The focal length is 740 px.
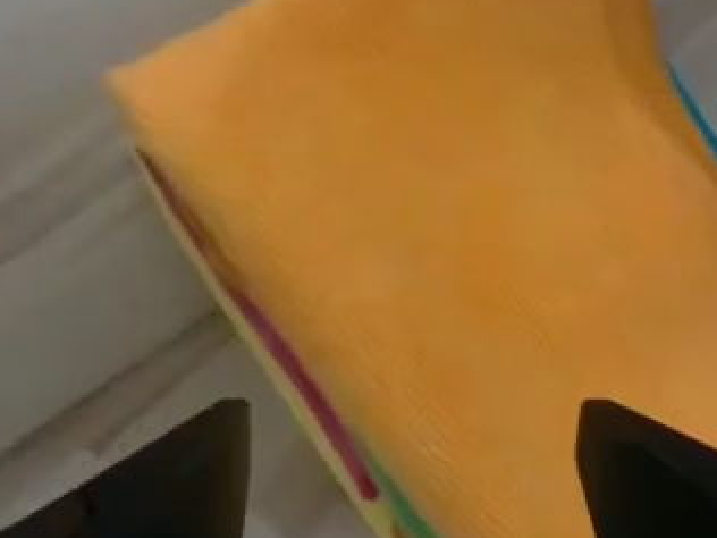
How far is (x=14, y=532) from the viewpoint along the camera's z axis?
2.53 inches

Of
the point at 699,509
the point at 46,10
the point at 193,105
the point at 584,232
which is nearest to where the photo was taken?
the point at 699,509

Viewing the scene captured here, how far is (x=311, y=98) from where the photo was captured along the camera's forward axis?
0.575 ft

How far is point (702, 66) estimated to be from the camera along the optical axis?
0.326 m

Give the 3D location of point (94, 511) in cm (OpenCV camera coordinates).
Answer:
(-2.5, 2.3, 6.8)

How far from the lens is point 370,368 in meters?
0.173

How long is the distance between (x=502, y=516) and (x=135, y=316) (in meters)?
0.143

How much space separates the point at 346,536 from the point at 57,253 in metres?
0.141

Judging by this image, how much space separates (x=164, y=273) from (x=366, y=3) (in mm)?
123

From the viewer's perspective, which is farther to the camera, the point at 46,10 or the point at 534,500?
the point at 46,10

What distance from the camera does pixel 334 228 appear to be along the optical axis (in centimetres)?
17.3

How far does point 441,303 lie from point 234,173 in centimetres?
5.8

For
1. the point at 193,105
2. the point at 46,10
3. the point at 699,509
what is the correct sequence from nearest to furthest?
the point at 699,509, the point at 193,105, the point at 46,10

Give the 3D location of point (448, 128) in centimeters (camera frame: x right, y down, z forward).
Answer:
(2.3, -3.5, 18.9)

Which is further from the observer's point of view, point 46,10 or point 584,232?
point 46,10

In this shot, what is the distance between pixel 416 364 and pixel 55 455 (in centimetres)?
13.6

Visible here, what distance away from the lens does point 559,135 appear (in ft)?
0.659

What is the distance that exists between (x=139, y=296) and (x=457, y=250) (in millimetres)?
124

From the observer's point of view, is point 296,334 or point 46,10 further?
point 46,10

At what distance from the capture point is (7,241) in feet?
0.823

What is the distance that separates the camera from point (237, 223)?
0.168m

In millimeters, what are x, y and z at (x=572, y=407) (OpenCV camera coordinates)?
(56, 36, 190)

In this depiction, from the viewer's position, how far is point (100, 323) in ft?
0.824
